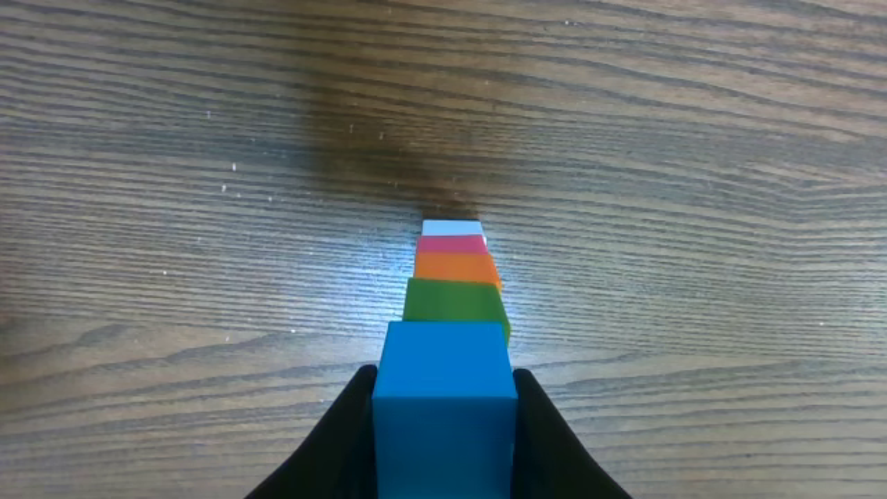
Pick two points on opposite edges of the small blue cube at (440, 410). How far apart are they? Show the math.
True span ≈ 2.6 cm
Opposite edges: (373, 410), (516, 410)
Apparent span = 516 - 373 = 143 px
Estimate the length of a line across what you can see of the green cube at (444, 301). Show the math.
True span ≈ 2.7 cm
Opposite edges: (407, 294), (505, 314)
Apparent span = √((505 - 407)² + (314 - 294)²) = 100 px
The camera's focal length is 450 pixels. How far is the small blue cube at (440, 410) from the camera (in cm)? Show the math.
Distance from the camera = focal length · true span / apparent span = 450 · 2.6 / 143 = 8.2 cm
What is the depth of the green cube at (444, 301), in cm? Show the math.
Distance from the camera = focal length · true span / apparent span = 450 · 2.7 / 100 = 12.2 cm
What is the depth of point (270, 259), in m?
0.21
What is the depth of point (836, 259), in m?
0.21
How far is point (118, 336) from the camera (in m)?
0.22
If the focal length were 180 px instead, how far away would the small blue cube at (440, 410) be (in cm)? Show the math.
Distance from the camera = focal length · true span / apparent span = 180 · 2.6 / 143 = 3.3 cm
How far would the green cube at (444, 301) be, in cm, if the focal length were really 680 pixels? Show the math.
Distance from the camera = focal length · true span / apparent span = 680 · 2.7 / 100 = 18.4 cm
